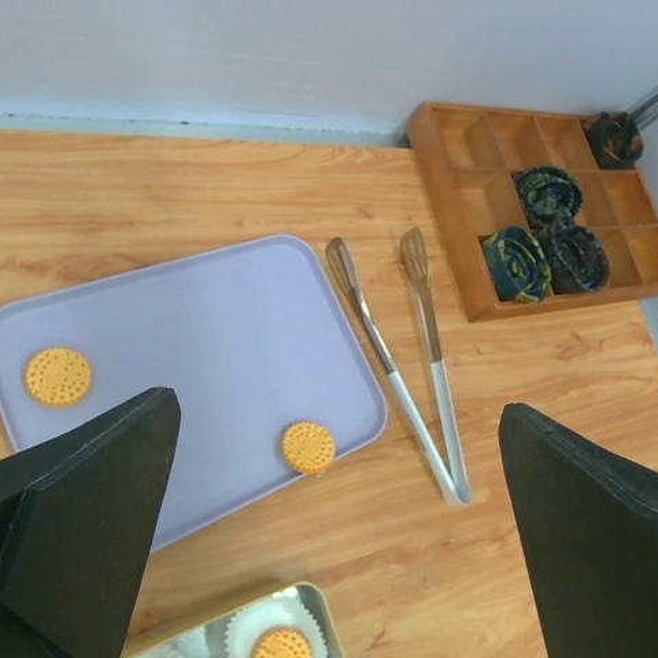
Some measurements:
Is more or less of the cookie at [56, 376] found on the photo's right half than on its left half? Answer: Less
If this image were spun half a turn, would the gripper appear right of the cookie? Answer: No
